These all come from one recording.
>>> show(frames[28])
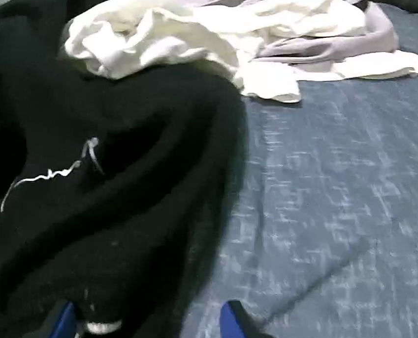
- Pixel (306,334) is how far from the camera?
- about 117 millimetres
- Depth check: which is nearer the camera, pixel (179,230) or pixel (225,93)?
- pixel (179,230)
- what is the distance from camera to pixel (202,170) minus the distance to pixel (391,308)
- about 47 millimetres
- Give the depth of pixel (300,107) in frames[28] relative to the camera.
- about 251 millimetres
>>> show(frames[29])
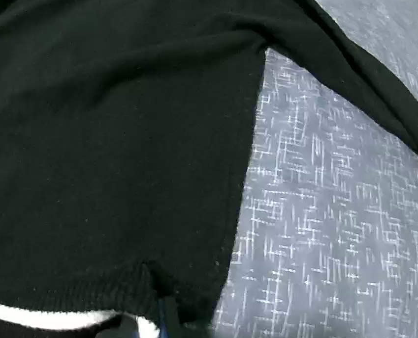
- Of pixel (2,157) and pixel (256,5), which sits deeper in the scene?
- pixel (256,5)
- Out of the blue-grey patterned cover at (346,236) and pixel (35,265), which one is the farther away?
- the blue-grey patterned cover at (346,236)
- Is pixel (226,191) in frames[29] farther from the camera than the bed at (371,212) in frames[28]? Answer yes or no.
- yes
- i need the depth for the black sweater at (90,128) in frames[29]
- about 226 millimetres
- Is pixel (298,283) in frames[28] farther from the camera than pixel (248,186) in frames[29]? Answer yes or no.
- no
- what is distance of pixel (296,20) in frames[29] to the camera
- about 297 millimetres
